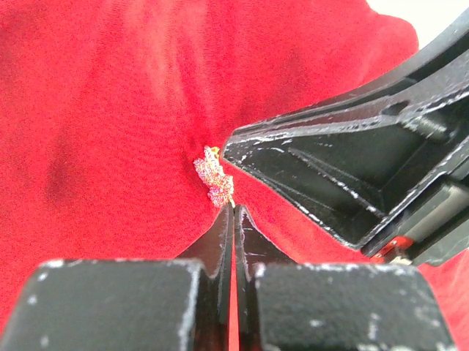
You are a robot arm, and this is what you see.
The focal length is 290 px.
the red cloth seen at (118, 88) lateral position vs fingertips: Left: 0.06 m
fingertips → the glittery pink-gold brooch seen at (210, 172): 0.03 m
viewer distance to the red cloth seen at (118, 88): 0.15 m
